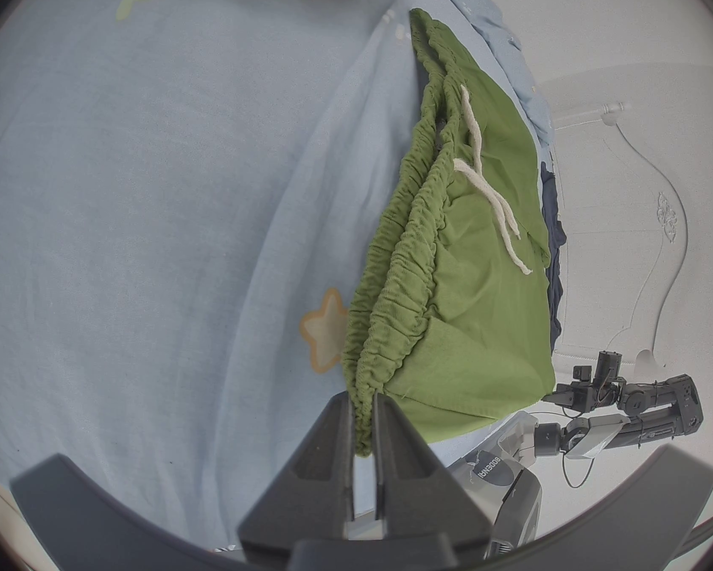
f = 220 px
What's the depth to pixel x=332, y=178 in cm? 9.9
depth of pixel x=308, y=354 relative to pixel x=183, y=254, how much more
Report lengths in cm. 3.1
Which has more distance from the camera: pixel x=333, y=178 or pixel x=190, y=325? pixel x=333, y=178
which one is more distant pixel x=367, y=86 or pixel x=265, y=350 pixel x=367, y=86
